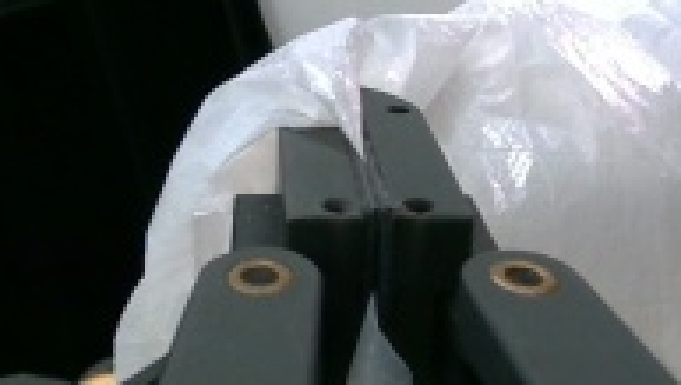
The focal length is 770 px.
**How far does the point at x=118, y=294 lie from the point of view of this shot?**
Approximately 1.67 meters.

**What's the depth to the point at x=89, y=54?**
The point at x=89, y=54 sits about 1.56 meters away.

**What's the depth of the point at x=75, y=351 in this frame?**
The camera is 1.59 meters from the point at x=75, y=351.

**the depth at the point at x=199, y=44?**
Somewhere near 1.65 meters.

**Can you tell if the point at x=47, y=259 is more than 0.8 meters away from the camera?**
Yes.

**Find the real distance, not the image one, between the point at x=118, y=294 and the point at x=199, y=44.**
Roughly 0.58 meters in a straight line.

